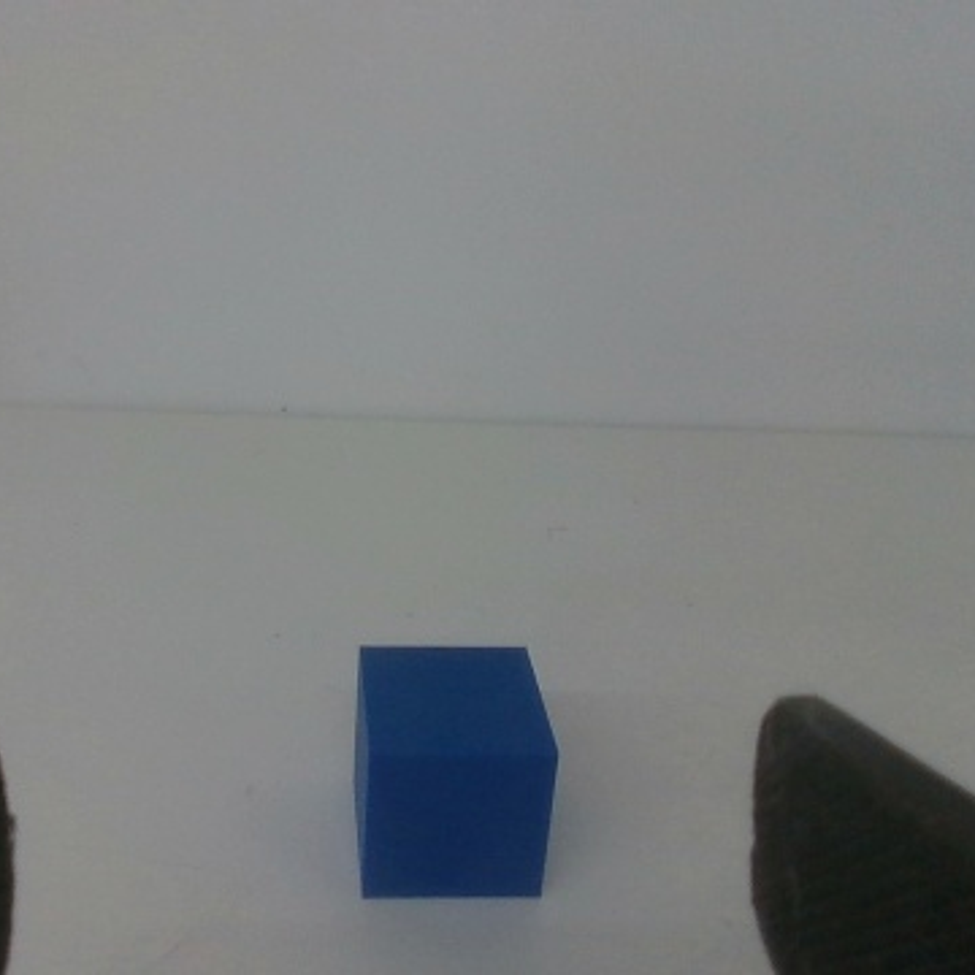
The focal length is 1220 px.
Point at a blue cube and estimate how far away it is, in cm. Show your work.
Position in the image: (456, 743)
Opposite edges: (456, 648), (456, 895)
Size in pixels = 895 - 648 = 247 px
True size ≈ 6.8 cm
Distance = focal length * true size / size in pixels = 1220 * 6.8 / 247 = 33.6 cm
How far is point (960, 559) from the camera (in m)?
0.527
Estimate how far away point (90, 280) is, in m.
0.622
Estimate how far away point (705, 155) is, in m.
0.579
